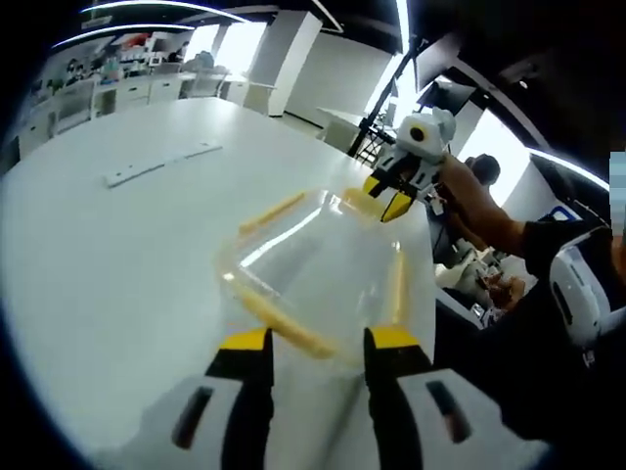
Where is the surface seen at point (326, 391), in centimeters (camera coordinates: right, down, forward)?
(0.9, 15.5, 16.0)

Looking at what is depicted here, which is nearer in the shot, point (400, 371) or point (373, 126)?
point (400, 371)

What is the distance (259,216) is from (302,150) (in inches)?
15.49

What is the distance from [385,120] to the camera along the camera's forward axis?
2.698 feet

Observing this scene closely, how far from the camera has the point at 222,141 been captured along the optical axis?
0.466 meters

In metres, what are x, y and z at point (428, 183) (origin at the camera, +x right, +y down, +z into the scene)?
(0.162, -0.073, 0.260)

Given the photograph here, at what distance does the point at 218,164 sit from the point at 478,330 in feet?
2.755

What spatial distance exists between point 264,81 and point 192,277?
4.610 metres

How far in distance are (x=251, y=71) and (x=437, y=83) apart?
153.58 inches

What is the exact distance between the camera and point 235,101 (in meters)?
2.428

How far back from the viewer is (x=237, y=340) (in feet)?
0.283

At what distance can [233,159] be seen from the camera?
16.32 inches

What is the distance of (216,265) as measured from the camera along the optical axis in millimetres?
219

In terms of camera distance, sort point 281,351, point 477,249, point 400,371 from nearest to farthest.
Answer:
point 400,371, point 281,351, point 477,249

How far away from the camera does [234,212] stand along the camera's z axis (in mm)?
294

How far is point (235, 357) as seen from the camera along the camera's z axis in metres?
0.072

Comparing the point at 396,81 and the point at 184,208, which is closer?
the point at 184,208

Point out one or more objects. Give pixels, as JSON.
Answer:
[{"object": "white table", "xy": [117, 264]}]
